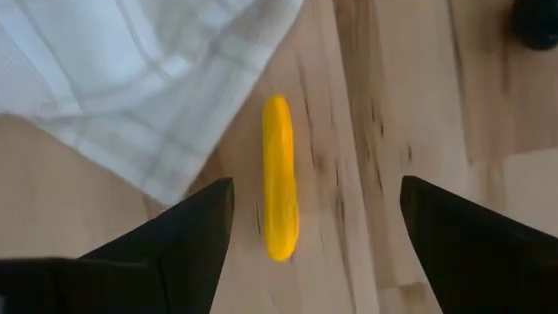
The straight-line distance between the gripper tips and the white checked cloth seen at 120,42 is three inches.
